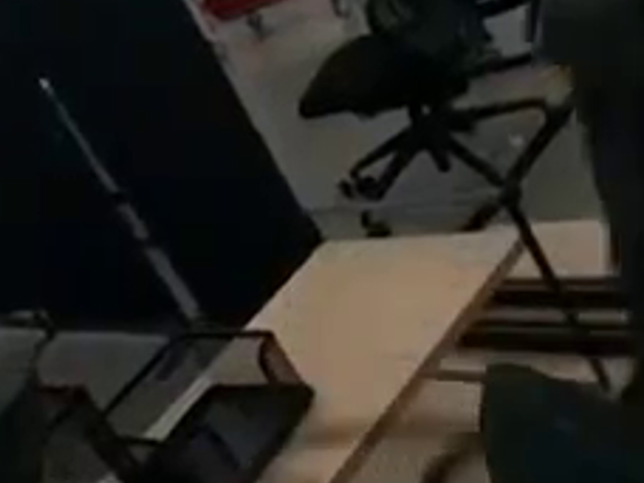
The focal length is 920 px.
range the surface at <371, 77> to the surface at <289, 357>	2.09 m
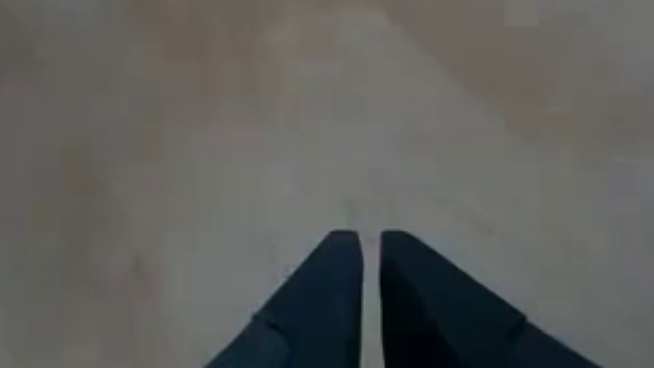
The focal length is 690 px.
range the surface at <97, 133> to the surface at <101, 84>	0.02 m
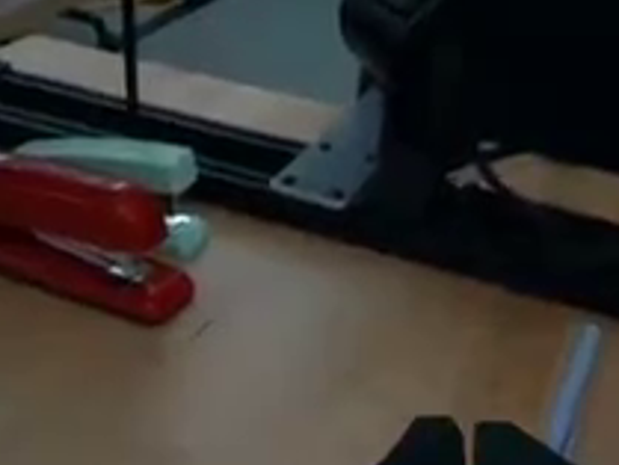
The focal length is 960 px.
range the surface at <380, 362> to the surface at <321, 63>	2.47 m
